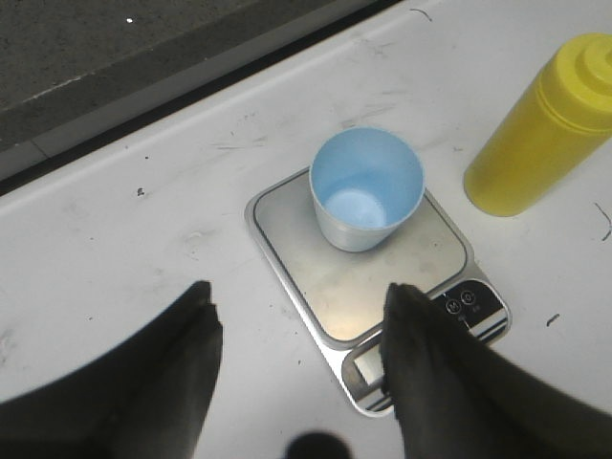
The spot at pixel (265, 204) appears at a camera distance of 38.5 centimetres.
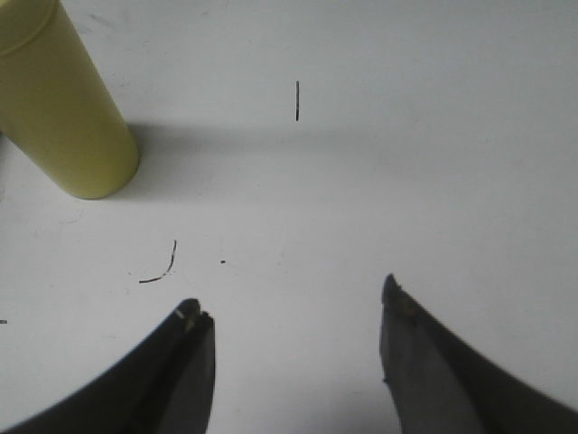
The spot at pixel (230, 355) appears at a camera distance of 28.5 centimetres.
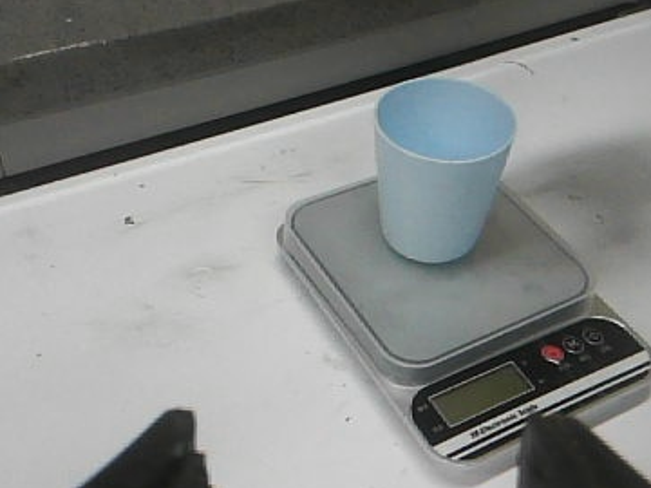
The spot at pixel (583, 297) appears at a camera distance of 48.8 centimetres.
